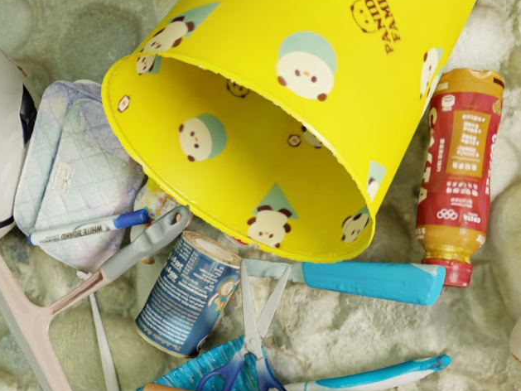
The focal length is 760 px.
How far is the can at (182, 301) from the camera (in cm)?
76.9
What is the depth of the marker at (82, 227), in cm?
80.4
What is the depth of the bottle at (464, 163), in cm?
63.1
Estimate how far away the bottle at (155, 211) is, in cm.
81.0
